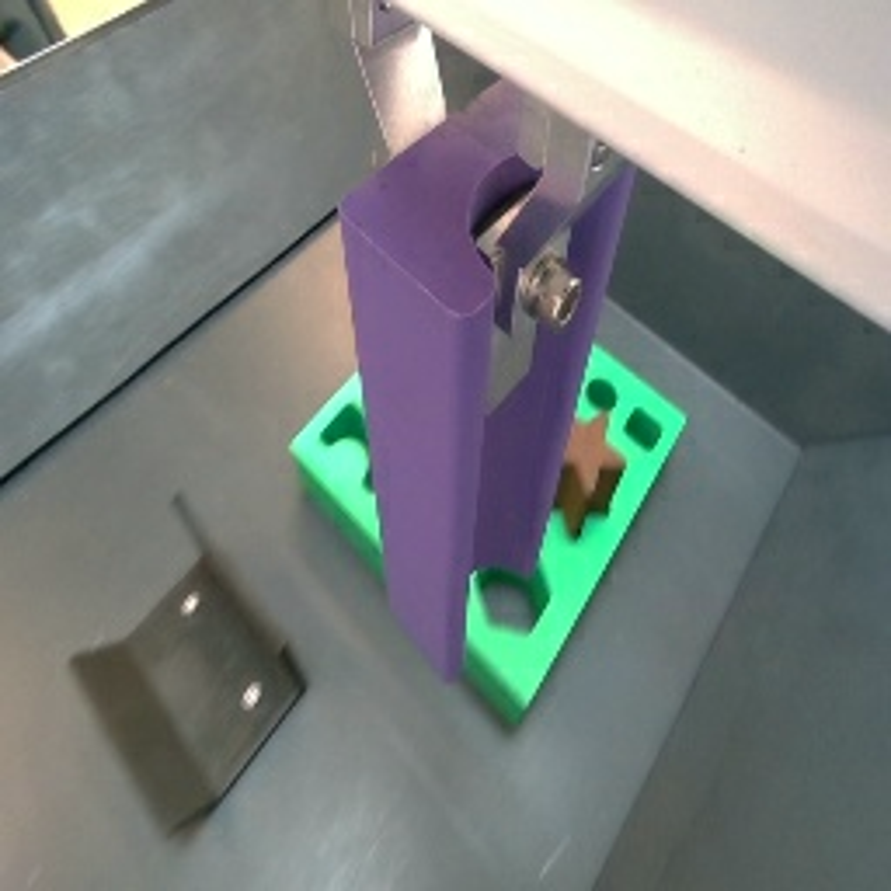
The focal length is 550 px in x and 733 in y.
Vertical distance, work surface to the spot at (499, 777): 0.0 centimeters
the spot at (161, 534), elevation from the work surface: 0.0 centimeters
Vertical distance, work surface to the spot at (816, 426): 2.3 centimeters
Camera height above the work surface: 40.8 centimeters
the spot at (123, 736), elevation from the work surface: 3.3 centimeters
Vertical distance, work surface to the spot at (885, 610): 8.3 centimeters
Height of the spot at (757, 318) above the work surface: 6.0 centimeters
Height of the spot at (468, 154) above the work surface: 34.0 centimeters
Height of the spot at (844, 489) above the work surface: 4.1 centimeters
